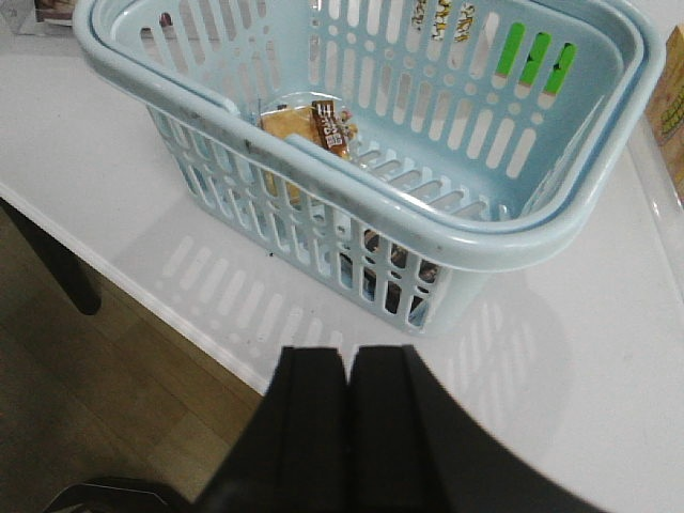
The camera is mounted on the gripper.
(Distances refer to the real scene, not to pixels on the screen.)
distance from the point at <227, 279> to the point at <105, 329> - 95 cm.
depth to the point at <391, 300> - 37 cm.
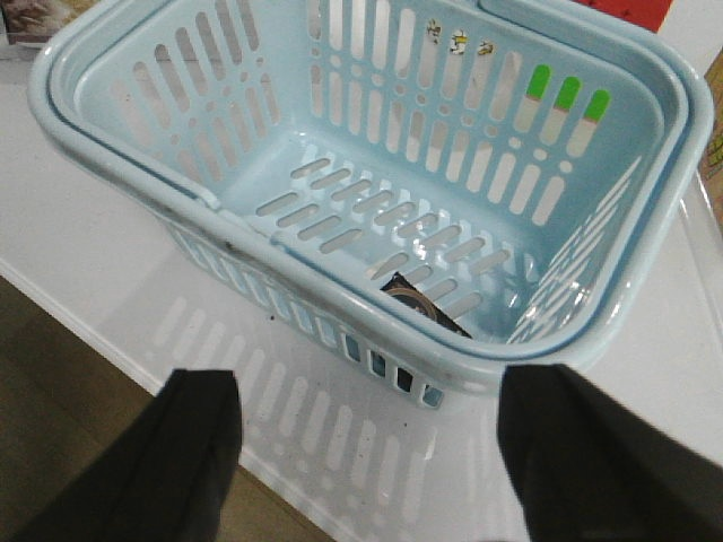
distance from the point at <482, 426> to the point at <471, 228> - 16 cm.
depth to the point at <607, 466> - 8 cm.
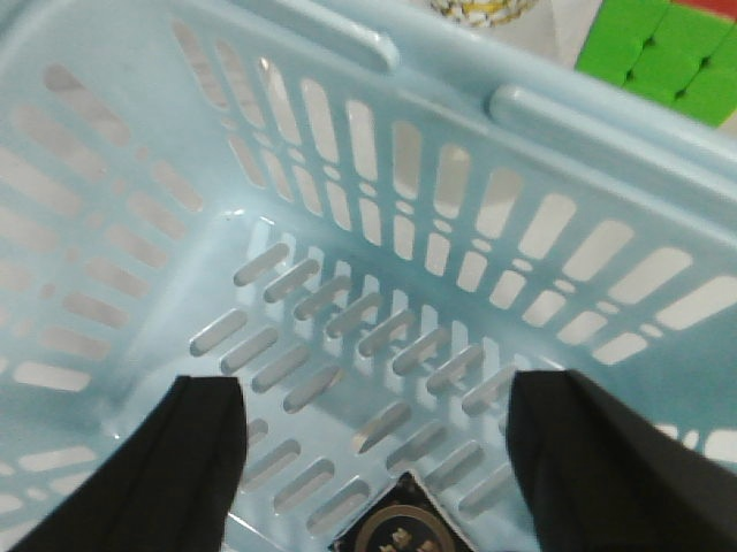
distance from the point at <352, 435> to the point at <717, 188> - 22 cm.
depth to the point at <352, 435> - 31 cm.
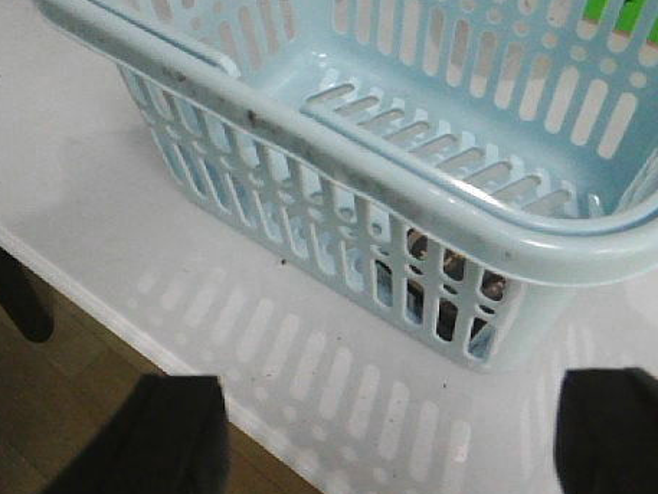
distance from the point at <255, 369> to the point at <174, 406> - 31 cm.
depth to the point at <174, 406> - 10 cm.
